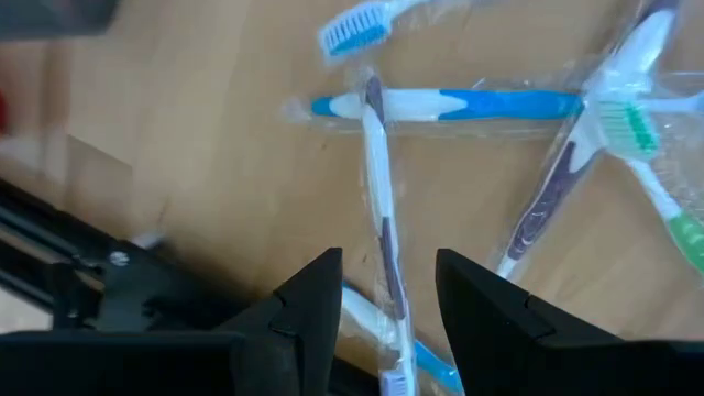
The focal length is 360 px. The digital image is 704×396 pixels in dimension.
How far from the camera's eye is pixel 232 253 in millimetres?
218

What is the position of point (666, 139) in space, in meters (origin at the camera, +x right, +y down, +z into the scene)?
(0.124, -0.025, 0.140)

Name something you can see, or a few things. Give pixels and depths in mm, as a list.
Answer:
- white-and-purple toothbrush (378, 220): 170 mm

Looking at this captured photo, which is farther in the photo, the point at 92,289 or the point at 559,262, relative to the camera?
the point at 92,289

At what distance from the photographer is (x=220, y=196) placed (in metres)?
0.206

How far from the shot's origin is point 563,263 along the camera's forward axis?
0.171 m

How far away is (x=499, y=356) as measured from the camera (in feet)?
0.222

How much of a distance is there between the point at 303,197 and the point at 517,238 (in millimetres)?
110

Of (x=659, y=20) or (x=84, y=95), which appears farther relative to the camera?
(x=84, y=95)

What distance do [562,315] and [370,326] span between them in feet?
0.486

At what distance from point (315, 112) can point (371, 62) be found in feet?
0.117

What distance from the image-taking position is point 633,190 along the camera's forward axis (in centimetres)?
15.1

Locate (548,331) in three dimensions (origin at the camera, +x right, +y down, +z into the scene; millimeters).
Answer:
(33, 22, 60)

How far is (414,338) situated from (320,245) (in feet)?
0.248

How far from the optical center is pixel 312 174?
18.6 centimetres

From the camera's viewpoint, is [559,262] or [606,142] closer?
[606,142]

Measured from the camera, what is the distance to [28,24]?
15.7cm

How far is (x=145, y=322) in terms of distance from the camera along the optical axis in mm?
216
